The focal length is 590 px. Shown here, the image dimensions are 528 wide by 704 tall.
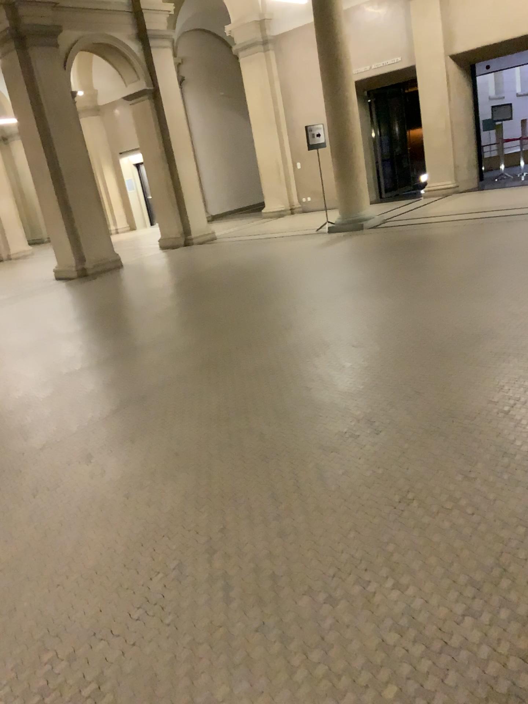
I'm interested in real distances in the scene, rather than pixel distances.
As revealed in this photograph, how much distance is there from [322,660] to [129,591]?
0.77 meters

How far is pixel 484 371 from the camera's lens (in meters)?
3.33

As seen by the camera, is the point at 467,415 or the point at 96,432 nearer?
the point at 467,415

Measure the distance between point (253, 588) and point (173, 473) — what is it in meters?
0.99

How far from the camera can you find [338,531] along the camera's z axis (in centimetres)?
220

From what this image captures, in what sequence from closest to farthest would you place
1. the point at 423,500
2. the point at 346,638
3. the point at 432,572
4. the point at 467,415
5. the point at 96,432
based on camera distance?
the point at 346,638 < the point at 432,572 < the point at 423,500 < the point at 467,415 < the point at 96,432

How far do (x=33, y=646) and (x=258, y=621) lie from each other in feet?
2.46

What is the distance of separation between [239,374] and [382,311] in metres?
1.51

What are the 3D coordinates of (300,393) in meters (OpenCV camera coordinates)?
(0.22, 0.29, 3.53)

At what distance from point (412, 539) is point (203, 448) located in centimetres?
130

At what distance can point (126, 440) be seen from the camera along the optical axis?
3346mm

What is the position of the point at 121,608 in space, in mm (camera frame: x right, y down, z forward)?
(-485, 902, 2010)

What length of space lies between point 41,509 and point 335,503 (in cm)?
140

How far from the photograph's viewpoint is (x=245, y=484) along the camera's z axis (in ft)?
8.66

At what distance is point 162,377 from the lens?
430 cm

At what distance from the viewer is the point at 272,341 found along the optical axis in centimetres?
463

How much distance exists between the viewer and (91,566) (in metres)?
2.26

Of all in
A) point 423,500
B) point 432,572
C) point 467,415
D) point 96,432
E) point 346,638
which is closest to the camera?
point 346,638

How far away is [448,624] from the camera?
66.6 inches

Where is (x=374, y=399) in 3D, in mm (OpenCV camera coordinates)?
(620, 303, 3271)

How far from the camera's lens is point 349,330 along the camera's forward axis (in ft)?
14.9

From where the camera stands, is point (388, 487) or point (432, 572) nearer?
point (432, 572)

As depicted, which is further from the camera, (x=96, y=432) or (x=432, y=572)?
(x=96, y=432)
